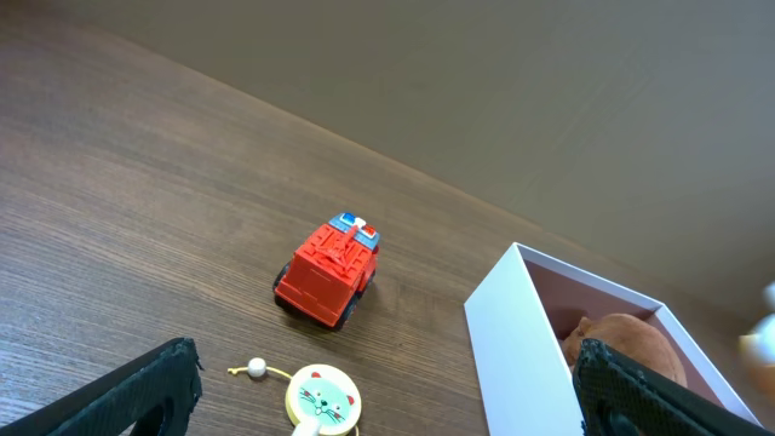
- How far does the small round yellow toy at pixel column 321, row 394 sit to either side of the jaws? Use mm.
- 43 mm to the left or so.
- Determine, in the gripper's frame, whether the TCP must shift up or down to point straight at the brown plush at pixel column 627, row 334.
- In gripper coordinates, pointing straight at the brown plush at pixel column 627, row 334 requires the gripper to move down.
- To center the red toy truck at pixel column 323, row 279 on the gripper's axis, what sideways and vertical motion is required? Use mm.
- It's 44 mm to the left and 84 mm down in the gripper's frame.
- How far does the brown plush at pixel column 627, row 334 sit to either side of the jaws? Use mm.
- 211 mm to the right or so.
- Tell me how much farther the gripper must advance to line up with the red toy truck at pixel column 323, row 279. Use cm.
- Estimated 15.3 cm.
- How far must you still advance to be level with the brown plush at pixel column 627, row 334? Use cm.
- About 19.3 cm along the axis.
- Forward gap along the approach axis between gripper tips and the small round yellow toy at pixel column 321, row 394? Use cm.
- Around 10.9 cm to go.
